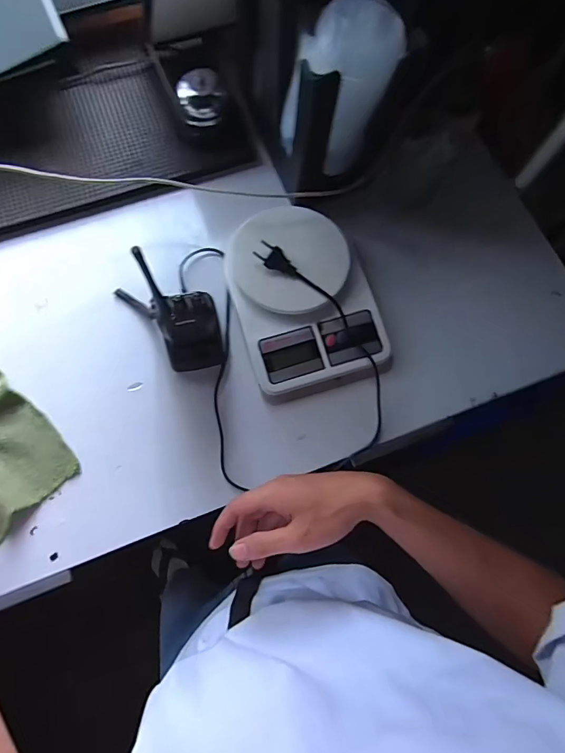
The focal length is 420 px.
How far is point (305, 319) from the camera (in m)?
0.481
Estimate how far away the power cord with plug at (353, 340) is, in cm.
48.9
